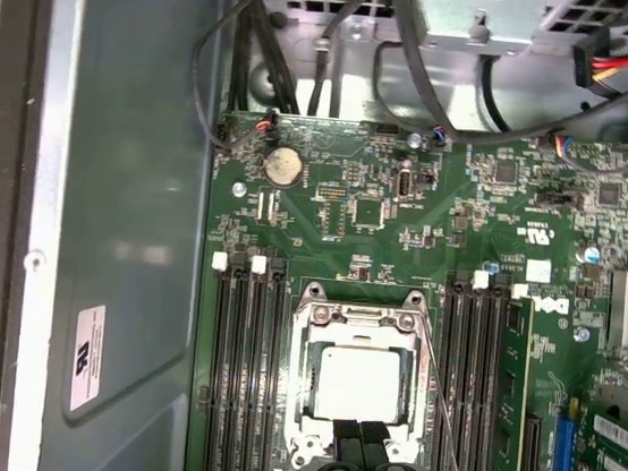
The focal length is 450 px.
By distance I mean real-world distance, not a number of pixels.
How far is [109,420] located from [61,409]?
0.033 m

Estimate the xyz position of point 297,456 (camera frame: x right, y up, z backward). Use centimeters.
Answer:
(-0.9, -12.1, -24.0)

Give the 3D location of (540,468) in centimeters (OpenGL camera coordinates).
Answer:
(12.4, -12.7, -23.6)

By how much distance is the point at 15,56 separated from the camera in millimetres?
103

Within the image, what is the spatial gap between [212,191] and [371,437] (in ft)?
0.539

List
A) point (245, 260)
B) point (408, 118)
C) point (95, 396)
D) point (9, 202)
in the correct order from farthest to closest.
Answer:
point (408, 118), point (245, 260), point (95, 396), point (9, 202)

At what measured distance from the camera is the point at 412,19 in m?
0.178

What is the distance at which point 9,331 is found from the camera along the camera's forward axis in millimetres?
100

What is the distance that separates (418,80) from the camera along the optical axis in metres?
0.192

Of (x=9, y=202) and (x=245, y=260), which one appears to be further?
(x=245, y=260)

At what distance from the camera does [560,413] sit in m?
0.239

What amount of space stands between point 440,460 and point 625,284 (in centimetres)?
13.6

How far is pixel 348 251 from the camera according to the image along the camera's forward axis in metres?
0.247

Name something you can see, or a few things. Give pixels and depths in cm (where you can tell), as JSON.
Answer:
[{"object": "thin wire locking lever", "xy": [441, 399]}, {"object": "cpu cover", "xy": [362, 317], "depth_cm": 23.9}]

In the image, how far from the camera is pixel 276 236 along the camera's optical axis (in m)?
0.249

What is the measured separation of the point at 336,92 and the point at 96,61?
15.9 centimetres

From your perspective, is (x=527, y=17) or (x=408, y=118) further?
(x=408, y=118)

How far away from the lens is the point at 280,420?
0.243 m
